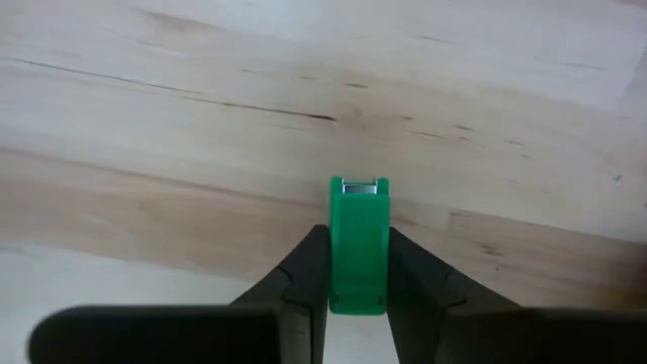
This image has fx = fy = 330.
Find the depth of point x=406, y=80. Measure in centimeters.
10.5

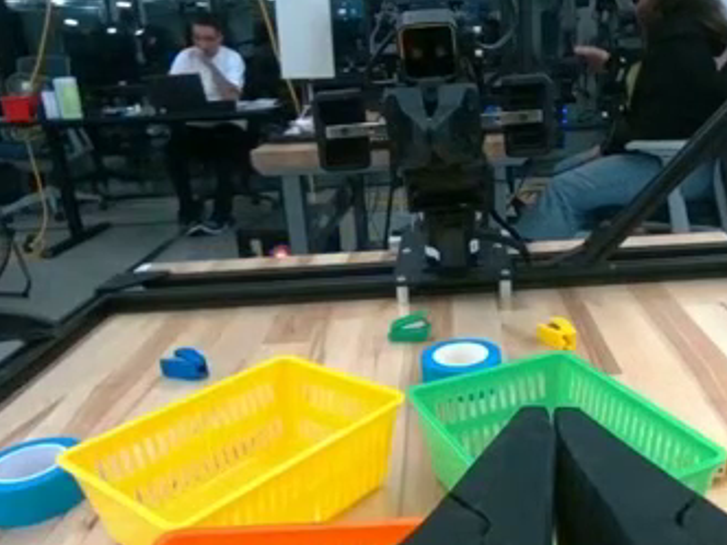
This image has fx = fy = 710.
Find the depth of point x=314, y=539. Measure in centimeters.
29.7

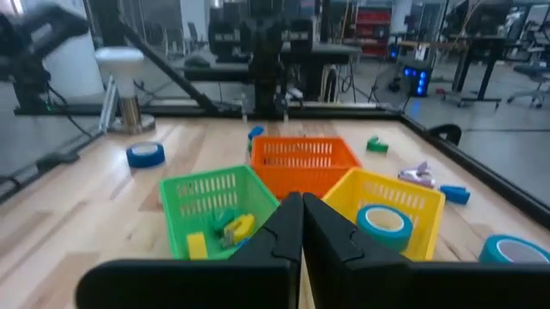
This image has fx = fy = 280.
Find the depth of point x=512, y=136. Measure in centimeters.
264.3

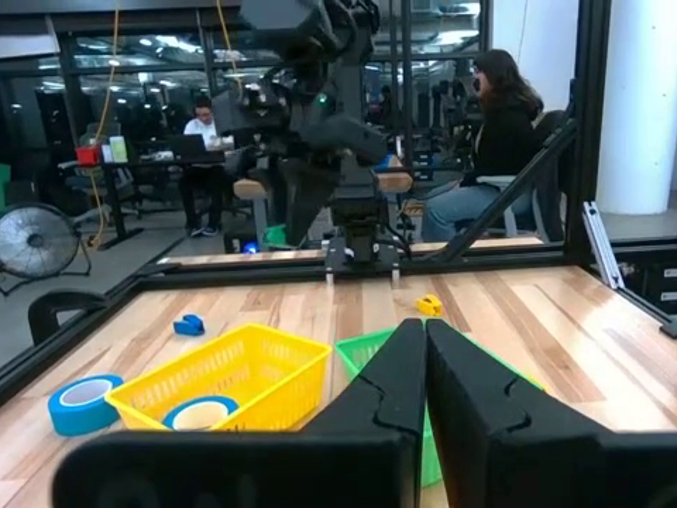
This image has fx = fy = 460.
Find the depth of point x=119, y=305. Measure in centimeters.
69.8

